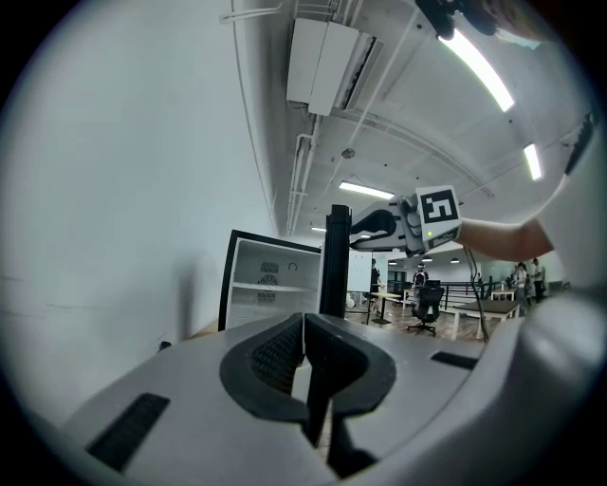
How far is the spot at 394,204 from where the picture was taken?
Answer:
240 mm
is the spot at 244,118 closer than 2000 mm to the camera
(Y/N)
Answer:
Y
The spot at 406,127 from the spot at 344,138, distance?
Answer:
1158 mm
I want to know how far the spot at 344,138 is from the camera.
Answer:
2398 mm
Is the distance from the camera to the spot at 406,127 greater than the distance to the spot at 213,212? (Y/N)
Answer:
Y
distance camera the spot at 289,299
Answer:
661 mm
how far away is the spot at 394,204 from the spot at 213,212
Answer:
843 mm
what is distance of the spot at 281,113 to the camera
Answer:
1670 mm
